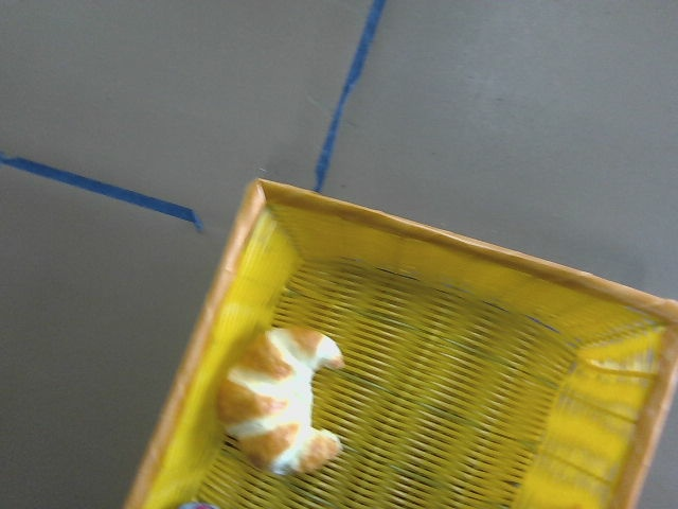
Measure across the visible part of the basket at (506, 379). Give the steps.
True size ~ 28.4 cm
Edges: (191, 341), (644, 475)
Size in the image = sqrt((644 - 191)**2 + (475 - 341)**2) = 472 px
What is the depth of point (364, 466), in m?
0.36
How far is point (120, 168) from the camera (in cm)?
40.8
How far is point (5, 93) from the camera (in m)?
0.43
